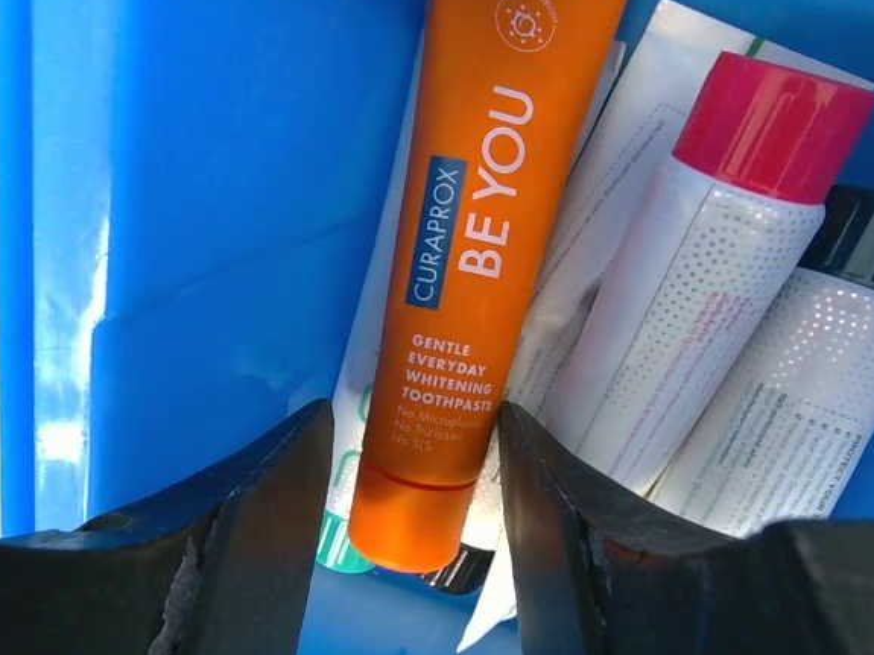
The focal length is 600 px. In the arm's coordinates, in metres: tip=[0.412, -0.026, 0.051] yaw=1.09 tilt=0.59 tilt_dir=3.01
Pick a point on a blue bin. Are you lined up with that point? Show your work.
Blue bin: at (166, 151)
Spot straight below the gripper: (414, 415)
Gap right in the image ~ -0.011 m
Gap up in the image ~ 0.064 m
Image right, in the arm's axes = (cos(yaw), sin(yaw)) = (cos(1.09), sin(1.09)) = (0.462, 0.887)
Image up, in the arm's axes = (-sin(yaw), cos(yaw)) = (-0.887, 0.462)
Move = gap right * image right + gap up * image up = -0.011 * (0.462, 0.887) + 0.064 * (-0.887, 0.462) = (-0.062, 0.020) m
Target = tip + move = (0.412, -0.026) + (-0.062, 0.020) = (0.350, -0.006) m
Distance to move = sqrt((-0.062)**2 + 0.020**2) = 0.065 m
Lined up (within 0.02 m)? 0.065 >= 0.02, so no
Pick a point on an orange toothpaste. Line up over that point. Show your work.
Orange toothpaste: at (513, 52)
Spot straight below the gripper: (414, 415)
Gap right in the image ~ 0.022 m
Gap up in the image ~ 0.080 m
Image right, in the arm's axes = (cos(yaw), sin(yaw)) = (cos(1.09), sin(1.09)) = (0.462, 0.887)
Image up, in the arm's axes = (-sin(yaw), cos(yaw)) = (-0.887, 0.462)
Move = gap right * image right + gap up * image up = 0.022 * (0.462, 0.887) + 0.080 * (-0.887, 0.462) = (-0.061, 0.056) m
Target = tip + move = (0.412, -0.026) + (-0.061, 0.056) = (0.351, 0.030) m
Distance to move = sqrt((-0.061)**2 + 0.056**2) = 0.083 m
Lined up already (within 0.02 m)? 0.083 >= 0.02, so no
